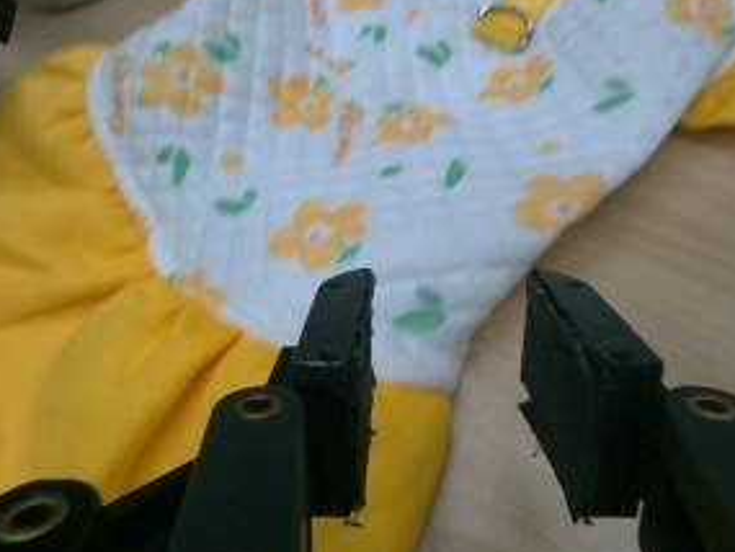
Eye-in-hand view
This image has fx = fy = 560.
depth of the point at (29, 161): 22.0 cm
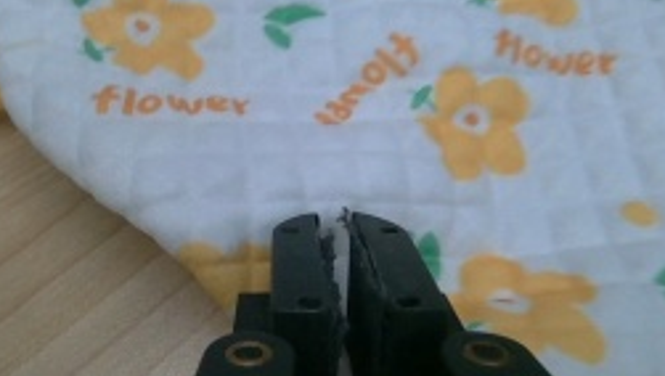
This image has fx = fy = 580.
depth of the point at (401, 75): 13.4 cm
